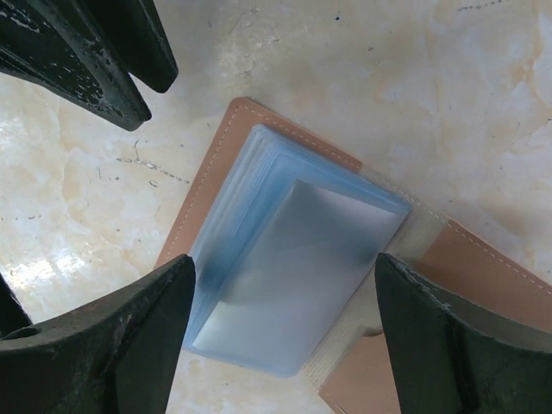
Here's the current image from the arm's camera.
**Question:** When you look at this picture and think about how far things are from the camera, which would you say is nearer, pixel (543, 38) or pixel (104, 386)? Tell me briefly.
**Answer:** Of pixel (543, 38) and pixel (104, 386), nearest the camera position is pixel (104, 386).

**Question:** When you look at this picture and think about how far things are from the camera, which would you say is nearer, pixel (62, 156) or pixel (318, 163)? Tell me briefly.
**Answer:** Of pixel (62, 156) and pixel (318, 163), nearest the camera position is pixel (318, 163).

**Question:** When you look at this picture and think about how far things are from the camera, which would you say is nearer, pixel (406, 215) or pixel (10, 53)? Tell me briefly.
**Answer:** Of pixel (406, 215) and pixel (10, 53), nearest the camera position is pixel (10, 53).

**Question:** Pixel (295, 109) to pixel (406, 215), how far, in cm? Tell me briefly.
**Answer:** Pixel (295, 109) and pixel (406, 215) are 6.4 cm apart.

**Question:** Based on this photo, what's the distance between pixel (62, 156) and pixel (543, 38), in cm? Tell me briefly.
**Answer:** Pixel (62, 156) and pixel (543, 38) are 19.8 cm apart.

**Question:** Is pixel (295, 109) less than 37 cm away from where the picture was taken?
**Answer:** Yes

